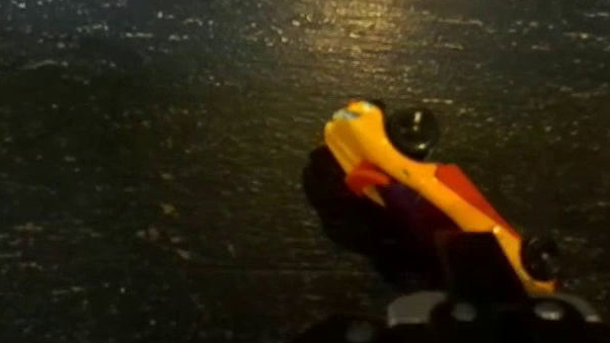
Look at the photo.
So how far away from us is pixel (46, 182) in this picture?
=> Pixel (46, 182) sits about 19.3 centimetres away.
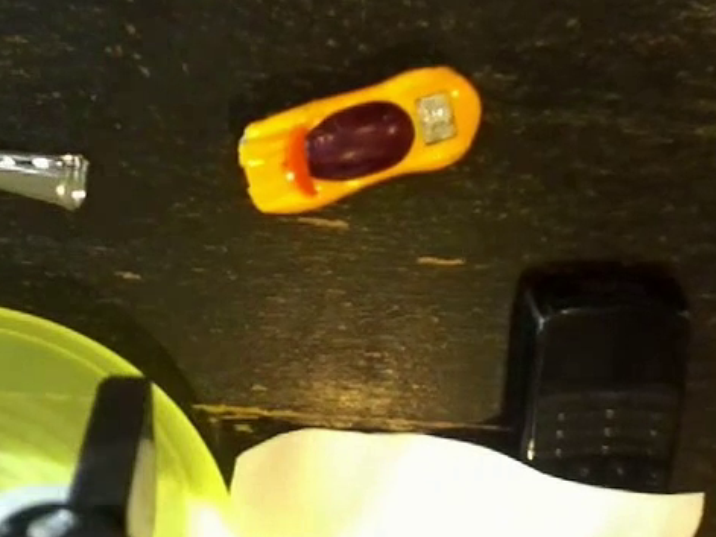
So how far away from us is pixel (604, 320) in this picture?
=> Pixel (604, 320) sits about 36.3 centimetres away.
